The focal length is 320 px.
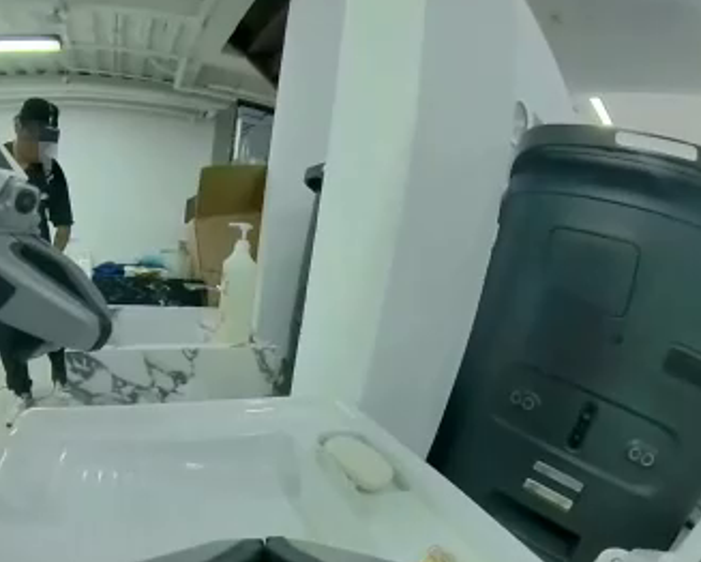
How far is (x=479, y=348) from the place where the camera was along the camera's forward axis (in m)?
0.656

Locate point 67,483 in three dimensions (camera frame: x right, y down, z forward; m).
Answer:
(-0.277, 0.186, 0.197)

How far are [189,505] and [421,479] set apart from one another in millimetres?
267

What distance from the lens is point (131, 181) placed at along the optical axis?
3.226 meters

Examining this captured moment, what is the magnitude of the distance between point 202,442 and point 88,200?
12.667 ft

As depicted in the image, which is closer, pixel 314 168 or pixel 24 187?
pixel 24 187

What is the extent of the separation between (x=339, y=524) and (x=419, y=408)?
0.326 meters

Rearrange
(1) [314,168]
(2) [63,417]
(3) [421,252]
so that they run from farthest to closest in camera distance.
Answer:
(1) [314,168] → (3) [421,252] → (2) [63,417]

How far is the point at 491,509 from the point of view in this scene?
556 mm

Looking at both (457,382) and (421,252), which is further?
(457,382)

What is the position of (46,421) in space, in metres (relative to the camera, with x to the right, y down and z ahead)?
(-0.362, 0.147, 0.253)

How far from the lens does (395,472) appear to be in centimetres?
33.9

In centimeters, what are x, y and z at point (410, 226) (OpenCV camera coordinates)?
(8.4, -7.7, 48.0)

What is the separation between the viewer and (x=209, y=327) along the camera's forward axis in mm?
919

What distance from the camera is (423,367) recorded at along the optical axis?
55.6cm

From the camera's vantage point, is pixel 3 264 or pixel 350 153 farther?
pixel 350 153

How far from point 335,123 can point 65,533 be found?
70.9cm

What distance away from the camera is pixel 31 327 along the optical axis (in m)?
0.129

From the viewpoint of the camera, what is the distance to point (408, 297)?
0.501m

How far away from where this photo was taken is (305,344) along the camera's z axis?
625 mm

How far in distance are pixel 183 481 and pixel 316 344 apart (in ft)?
1.147

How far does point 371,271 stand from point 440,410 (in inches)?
13.03

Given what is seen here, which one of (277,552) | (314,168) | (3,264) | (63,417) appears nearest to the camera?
(277,552)
